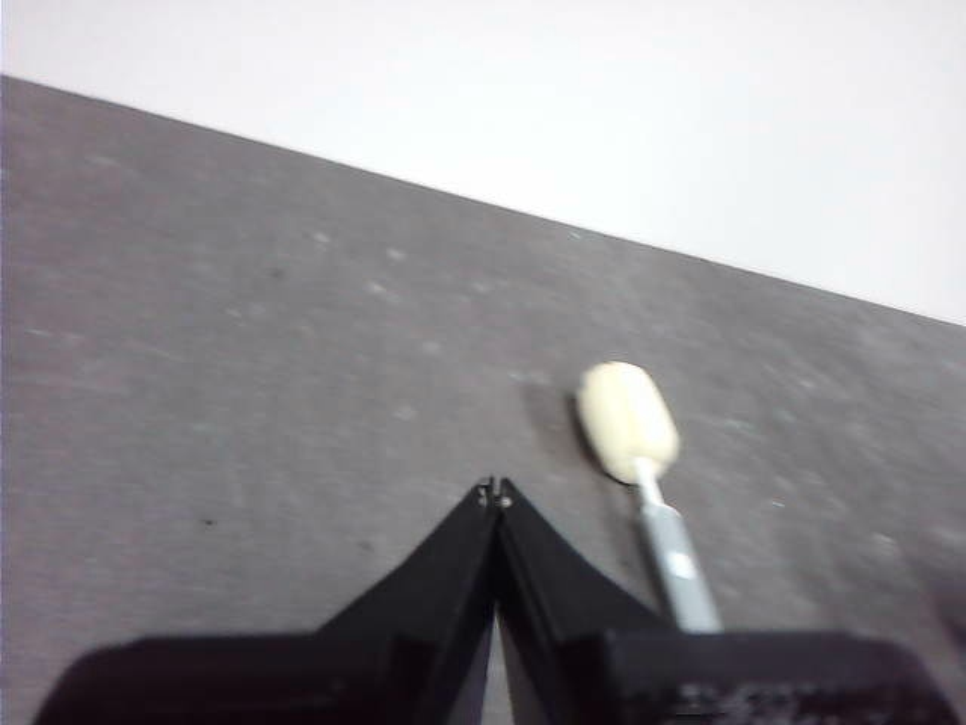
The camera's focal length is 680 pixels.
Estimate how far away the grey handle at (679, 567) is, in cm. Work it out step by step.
True span ≈ 2.1 cm
Edges: (660, 574), (697, 562)
Span in pixels = √((697 - 660)² + (574 - 562)²) = 39 px
Distance = focal length · true span / span in pixels = 680 · 2.1 / 39 = 36.6 cm
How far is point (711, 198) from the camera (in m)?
0.81
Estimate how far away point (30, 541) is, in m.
0.27
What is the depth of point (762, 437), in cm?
52.8
